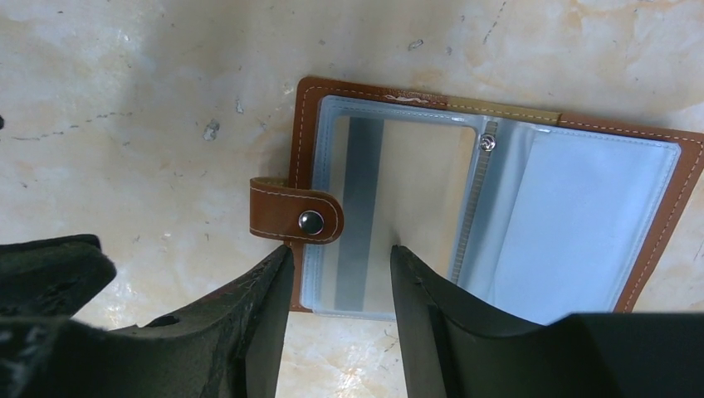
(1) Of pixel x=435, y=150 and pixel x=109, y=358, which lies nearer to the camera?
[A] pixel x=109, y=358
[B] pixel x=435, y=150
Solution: [A] pixel x=109, y=358
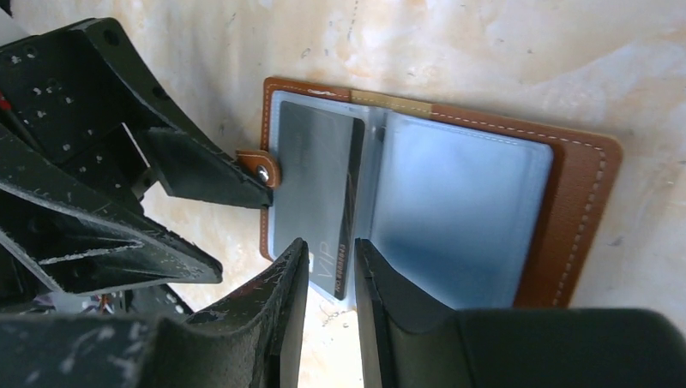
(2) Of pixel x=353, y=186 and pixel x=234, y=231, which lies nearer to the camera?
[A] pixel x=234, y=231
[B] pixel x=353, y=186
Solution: [B] pixel x=353, y=186
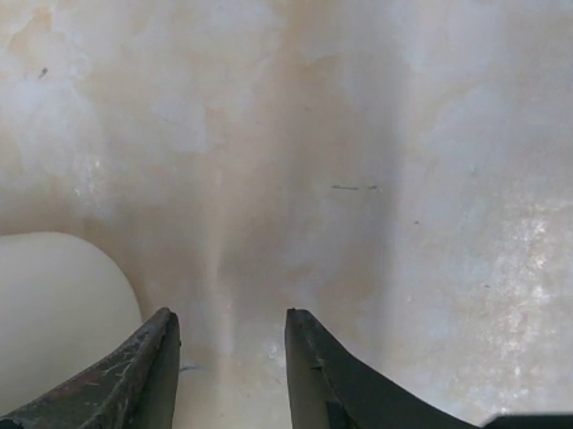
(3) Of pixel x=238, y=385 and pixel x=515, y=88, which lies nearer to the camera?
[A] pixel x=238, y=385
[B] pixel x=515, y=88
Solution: [B] pixel x=515, y=88
